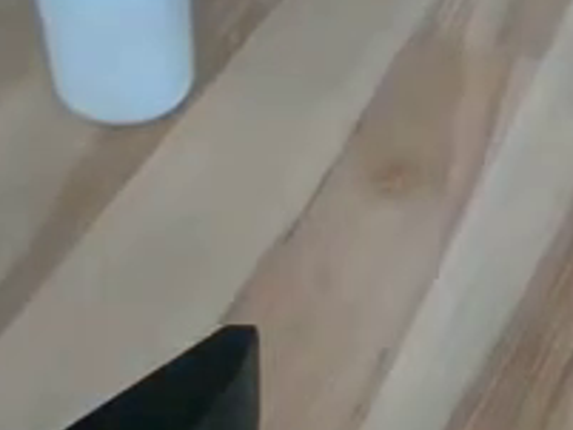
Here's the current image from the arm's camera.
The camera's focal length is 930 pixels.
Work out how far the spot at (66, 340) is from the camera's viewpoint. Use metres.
0.231 m.

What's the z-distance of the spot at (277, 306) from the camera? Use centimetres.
23.8 cm.

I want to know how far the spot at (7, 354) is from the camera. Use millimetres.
229 mm.

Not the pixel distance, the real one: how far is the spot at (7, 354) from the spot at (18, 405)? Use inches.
0.6 in.

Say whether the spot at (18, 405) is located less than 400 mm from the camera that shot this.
Yes.

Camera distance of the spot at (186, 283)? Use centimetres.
24.2 cm.

